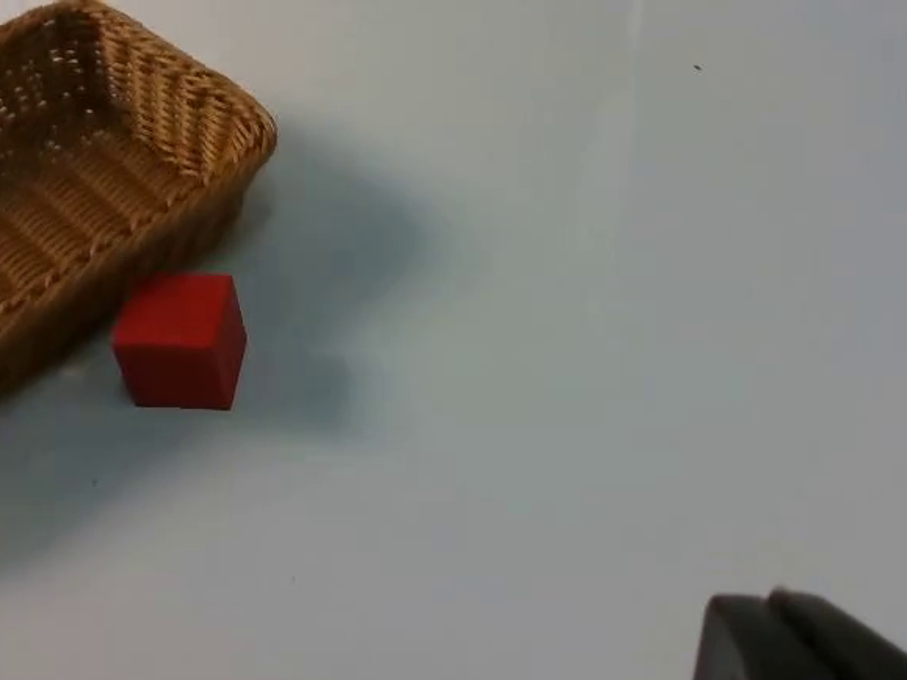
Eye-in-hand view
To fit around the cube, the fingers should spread 70 mm.
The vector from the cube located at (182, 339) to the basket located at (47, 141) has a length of 241 mm.
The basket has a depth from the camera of 610 mm.
